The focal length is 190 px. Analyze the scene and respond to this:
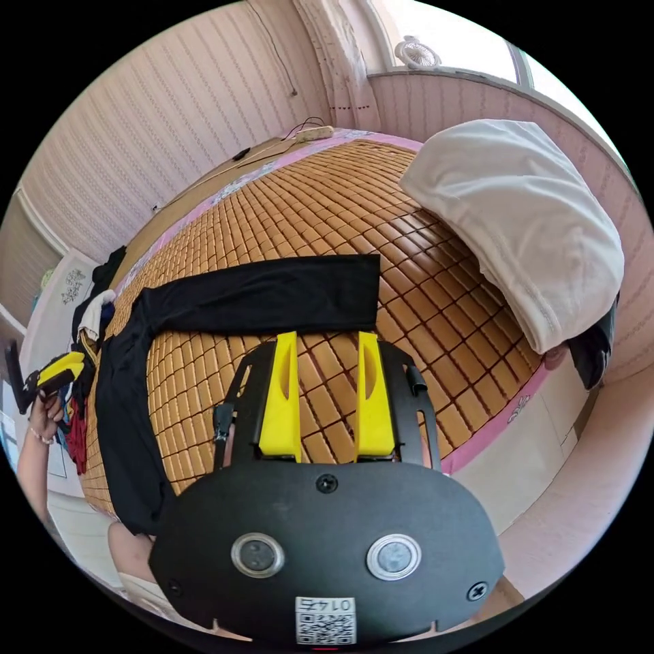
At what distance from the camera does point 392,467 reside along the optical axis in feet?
0.150

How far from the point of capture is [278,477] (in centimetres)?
4.4

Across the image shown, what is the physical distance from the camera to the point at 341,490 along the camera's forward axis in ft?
0.136

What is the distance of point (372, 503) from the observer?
3.8 cm

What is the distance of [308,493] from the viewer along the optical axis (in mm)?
41

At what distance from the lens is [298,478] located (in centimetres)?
4.4

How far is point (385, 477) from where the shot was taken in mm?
43

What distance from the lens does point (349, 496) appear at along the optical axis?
40 mm
